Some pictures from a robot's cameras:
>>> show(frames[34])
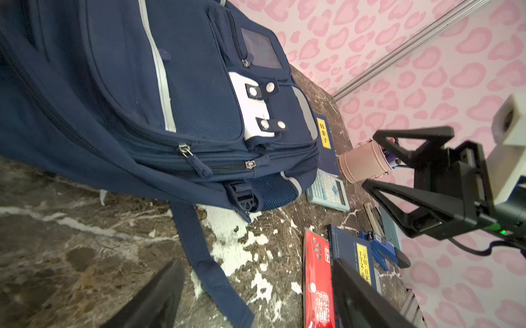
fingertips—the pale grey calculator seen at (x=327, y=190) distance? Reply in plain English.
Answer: The distance separating the pale grey calculator seen at (x=327, y=190) from the fingertips is 36.6 cm.
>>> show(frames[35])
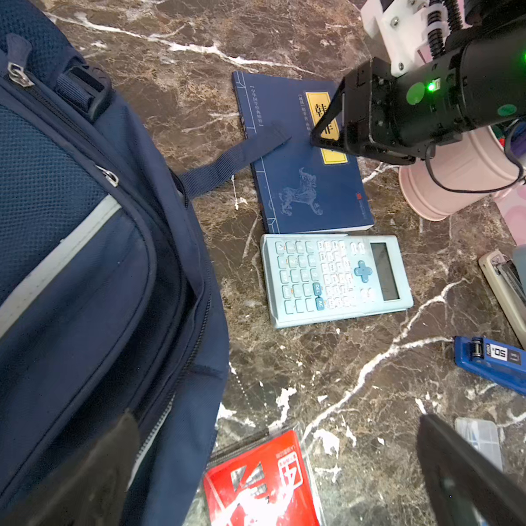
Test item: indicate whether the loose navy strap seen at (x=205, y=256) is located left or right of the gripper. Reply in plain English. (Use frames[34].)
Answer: For alignment with the loose navy strap seen at (x=205, y=256), the direction of travel is left.
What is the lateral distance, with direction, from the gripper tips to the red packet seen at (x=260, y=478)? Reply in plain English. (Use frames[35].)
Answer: Seen from the wrist camera, the red packet seen at (x=260, y=478) is offset from the fingertips by 0.9 cm to the left.
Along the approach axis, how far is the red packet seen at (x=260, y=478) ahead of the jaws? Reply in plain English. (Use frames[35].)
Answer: The fingertips would draw level with the red packet seen at (x=260, y=478) after a forward move of 7.0 cm.
